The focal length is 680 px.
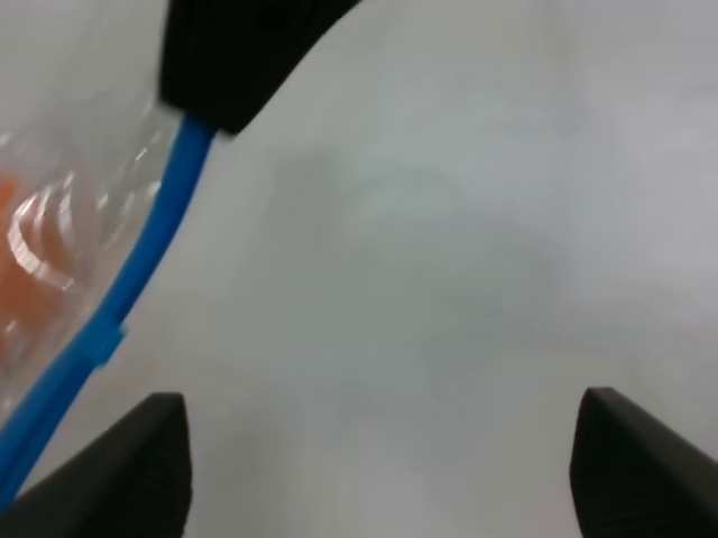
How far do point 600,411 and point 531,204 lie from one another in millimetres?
163

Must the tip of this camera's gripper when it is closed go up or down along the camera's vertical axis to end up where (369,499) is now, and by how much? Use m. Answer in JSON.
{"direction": "down", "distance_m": 0.048}

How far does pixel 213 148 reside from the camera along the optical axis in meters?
0.310

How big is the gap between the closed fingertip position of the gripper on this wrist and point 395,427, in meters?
0.121

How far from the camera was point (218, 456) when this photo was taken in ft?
0.833

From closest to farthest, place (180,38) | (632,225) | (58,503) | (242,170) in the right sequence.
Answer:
(58,503)
(180,38)
(632,225)
(242,170)

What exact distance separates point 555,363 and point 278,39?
0.499 feet

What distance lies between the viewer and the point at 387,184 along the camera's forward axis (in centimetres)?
28.2

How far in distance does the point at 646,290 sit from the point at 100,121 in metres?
0.258

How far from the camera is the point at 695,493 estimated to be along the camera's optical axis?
0.086 meters

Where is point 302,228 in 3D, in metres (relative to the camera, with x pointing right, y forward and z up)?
(-0.026, 0.283, 0.019)

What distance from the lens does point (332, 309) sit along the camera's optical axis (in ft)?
0.873

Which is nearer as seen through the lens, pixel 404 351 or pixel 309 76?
pixel 404 351

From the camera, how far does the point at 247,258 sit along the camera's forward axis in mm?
284

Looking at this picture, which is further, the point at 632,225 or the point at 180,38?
the point at 632,225

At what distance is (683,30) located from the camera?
0.901ft

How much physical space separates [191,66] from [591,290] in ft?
0.535

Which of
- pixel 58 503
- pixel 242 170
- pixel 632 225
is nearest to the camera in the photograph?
pixel 58 503

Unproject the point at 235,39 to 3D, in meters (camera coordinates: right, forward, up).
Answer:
(-0.026, 0.138, 0.047)

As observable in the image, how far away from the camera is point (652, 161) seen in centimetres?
25.8

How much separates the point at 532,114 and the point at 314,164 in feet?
0.305

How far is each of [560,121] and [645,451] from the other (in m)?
0.200

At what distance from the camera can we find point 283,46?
0.457 feet

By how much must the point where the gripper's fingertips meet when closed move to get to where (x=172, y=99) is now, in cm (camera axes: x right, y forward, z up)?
(-4.6, 2.6, 6.8)

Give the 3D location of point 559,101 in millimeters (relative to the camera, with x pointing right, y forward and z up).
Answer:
(78, 277, 69)

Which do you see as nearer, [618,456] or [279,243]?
[618,456]

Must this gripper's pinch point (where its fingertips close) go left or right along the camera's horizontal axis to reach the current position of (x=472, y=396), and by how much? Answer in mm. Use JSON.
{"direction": "right", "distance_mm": 35}
